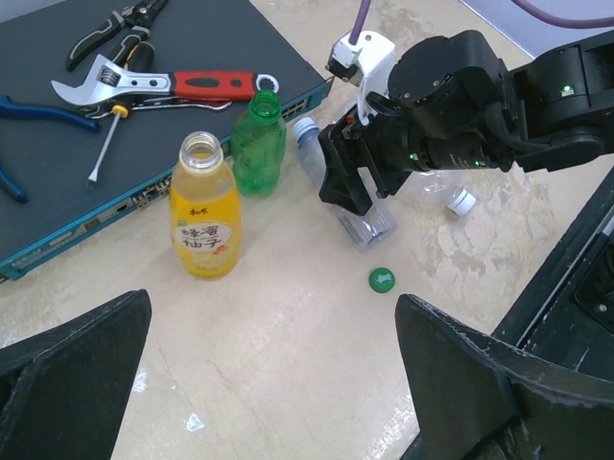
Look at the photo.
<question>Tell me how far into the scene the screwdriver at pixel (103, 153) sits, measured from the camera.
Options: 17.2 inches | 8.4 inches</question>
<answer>17.2 inches</answer>
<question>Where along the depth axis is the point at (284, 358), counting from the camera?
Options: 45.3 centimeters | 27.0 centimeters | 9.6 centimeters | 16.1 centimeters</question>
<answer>45.3 centimeters</answer>
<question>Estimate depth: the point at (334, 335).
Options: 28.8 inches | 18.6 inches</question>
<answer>18.6 inches</answer>
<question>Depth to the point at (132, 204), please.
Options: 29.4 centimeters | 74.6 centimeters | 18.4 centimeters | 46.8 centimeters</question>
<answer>46.8 centimeters</answer>
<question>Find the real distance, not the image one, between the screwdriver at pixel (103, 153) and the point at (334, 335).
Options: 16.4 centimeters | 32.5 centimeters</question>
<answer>32.5 centimeters</answer>
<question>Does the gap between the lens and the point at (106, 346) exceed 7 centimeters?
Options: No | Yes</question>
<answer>Yes</answer>
